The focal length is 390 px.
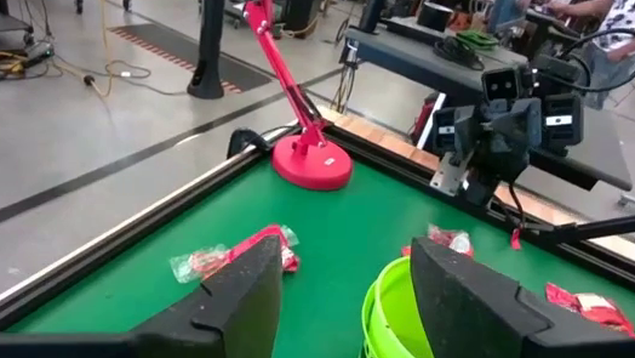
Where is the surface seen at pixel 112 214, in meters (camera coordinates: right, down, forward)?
(-0.871, 0.149, 1.642)

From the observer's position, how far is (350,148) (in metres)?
0.796

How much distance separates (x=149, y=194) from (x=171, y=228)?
1.403 meters

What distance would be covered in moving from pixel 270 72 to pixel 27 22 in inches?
74.59

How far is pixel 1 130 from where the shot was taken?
6.310ft

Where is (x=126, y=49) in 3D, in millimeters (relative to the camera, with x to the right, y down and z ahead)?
(-1536, -1043, 3133)

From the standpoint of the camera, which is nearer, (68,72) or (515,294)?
(515,294)

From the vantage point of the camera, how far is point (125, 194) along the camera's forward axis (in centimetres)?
175.6

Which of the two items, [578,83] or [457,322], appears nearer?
[457,322]

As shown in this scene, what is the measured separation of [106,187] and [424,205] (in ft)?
5.159

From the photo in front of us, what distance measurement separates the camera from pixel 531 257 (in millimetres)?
661

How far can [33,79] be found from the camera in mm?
2400

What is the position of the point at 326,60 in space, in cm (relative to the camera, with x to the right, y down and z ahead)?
(9.3, -124.3, 413.2)

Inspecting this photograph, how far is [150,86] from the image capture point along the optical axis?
2.713 meters

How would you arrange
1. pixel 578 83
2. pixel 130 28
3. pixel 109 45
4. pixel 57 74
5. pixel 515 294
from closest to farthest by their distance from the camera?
1. pixel 515 294
2. pixel 578 83
3. pixel 57 74
4. pixel 109 45
5. pixel 130 28

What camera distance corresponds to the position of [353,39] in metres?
1.087

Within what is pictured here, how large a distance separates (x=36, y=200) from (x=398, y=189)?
1.585 m

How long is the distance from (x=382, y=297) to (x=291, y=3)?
15.465 feet

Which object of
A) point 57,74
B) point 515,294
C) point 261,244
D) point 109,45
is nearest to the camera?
point 515,294

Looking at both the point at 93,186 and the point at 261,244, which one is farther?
the point at 93,186

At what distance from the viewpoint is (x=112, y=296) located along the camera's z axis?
417mm

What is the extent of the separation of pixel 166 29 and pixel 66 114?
1.852 meters

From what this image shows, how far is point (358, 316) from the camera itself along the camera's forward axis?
474 millimetres
